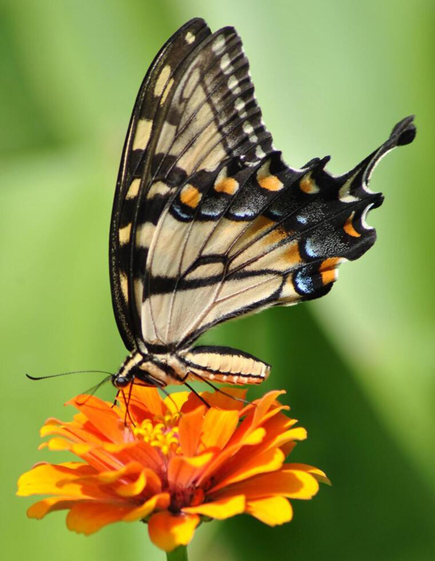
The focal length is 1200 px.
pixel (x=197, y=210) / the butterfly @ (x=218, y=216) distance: 4 millimetres.
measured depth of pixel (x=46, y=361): 232 millimetres.
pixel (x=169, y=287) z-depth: 200 millimetres.
